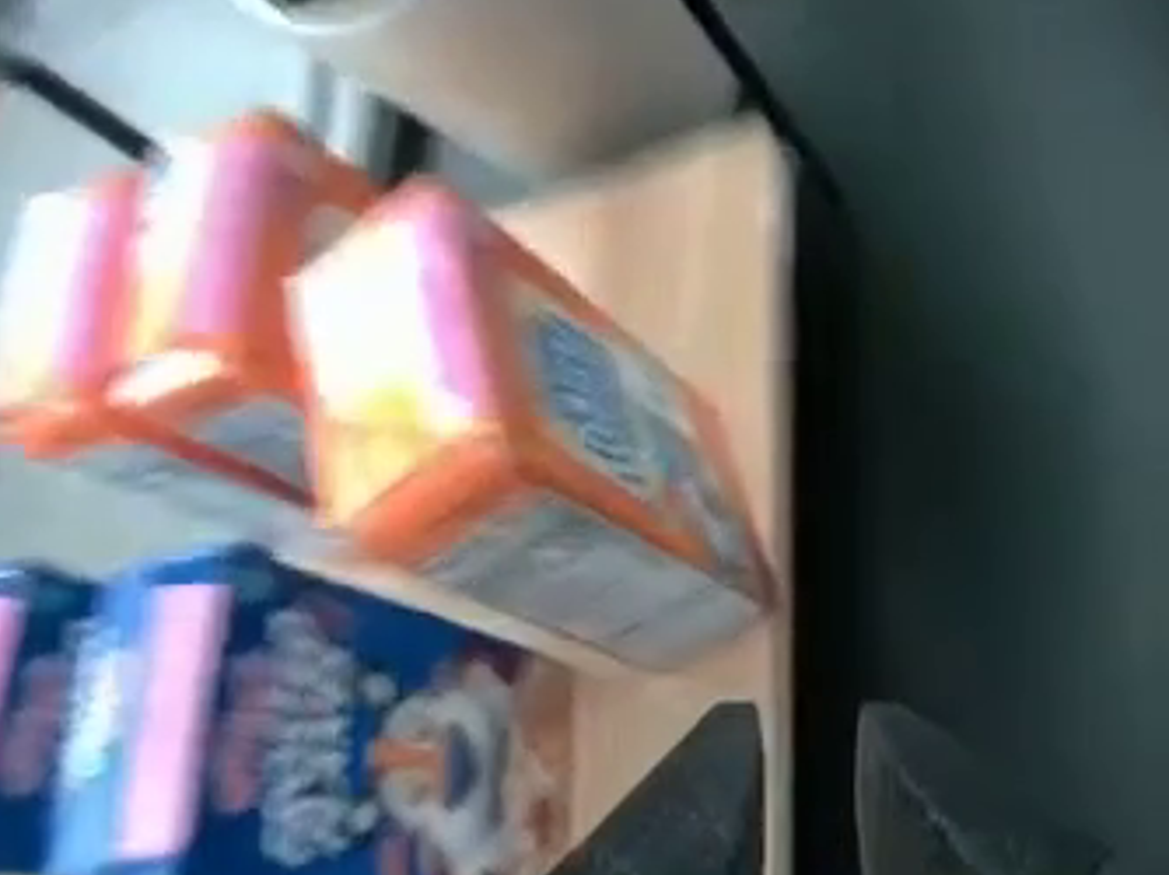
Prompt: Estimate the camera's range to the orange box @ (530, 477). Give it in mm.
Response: Estimated at 218 mm.

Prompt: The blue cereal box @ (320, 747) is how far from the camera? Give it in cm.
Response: Depth: 24.8 cm.

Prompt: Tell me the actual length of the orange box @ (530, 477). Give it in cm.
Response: I'd guess 13.7 cm.

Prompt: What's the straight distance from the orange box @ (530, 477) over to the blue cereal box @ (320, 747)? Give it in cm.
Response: Best guess: 8.2 cm.

